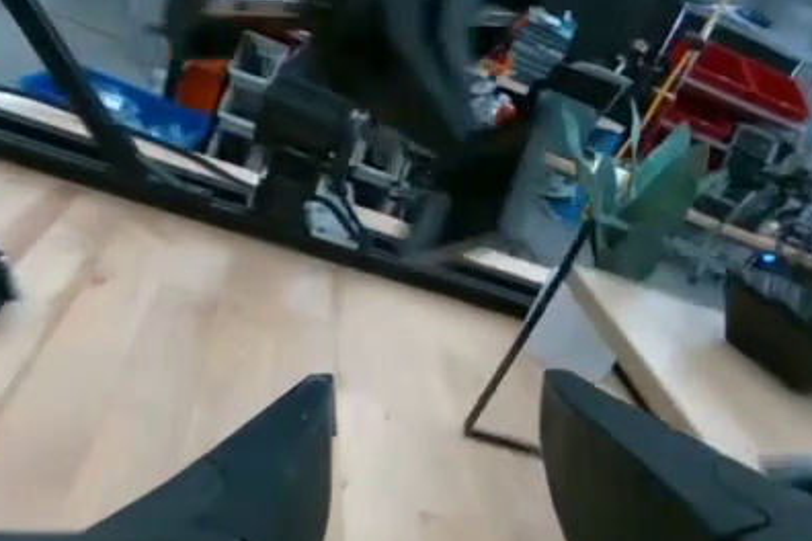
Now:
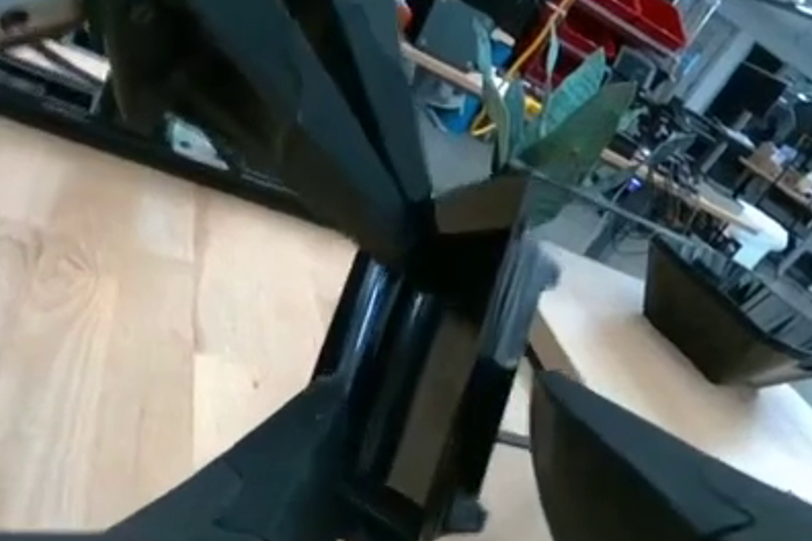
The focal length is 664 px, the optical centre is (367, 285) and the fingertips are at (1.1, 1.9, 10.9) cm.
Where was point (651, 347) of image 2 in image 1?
[734, 366]
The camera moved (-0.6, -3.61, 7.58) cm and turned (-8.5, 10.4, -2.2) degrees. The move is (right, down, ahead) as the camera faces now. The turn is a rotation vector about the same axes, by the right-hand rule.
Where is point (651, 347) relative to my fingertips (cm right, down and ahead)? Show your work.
In image 1: (734, 366)
Lens distortion: small
With the camera's turn undone = (734, 366) rotated by (8.5, -10.4, 2.2) degrees = (586, 275)
Shift in y = 275 − 347 = -72 px
Pixels from centre = 275 − 285 = -10 px
Depth = (focal length × move down − pixels from centre × move ahead) ÷ shift = (664 × (-3.61) − (-10) × 7.58) ÷ (-72) = (-2397.04 − (-75.8)) ÷ (-72) = -2321.24 ÷ (-72) = 32.2 cm
Right of the camera = (x − centre x) × depth ÷ focal length = (651 − 367) × 32.2 ÷ 664 = 13.8 cm
Down from the camera = (y − centre y) × depth ÷ focal length = (347 − 285) × 32.2 ÷ 664 = 3.0 cm
From the fingertips = (right, down, depth) − fingertips = (13.8, 3.0, 32.2) − (1.1, 1.9, 10.9) = (12.7, 1.1, 21.3) cm
Between the fingers? no
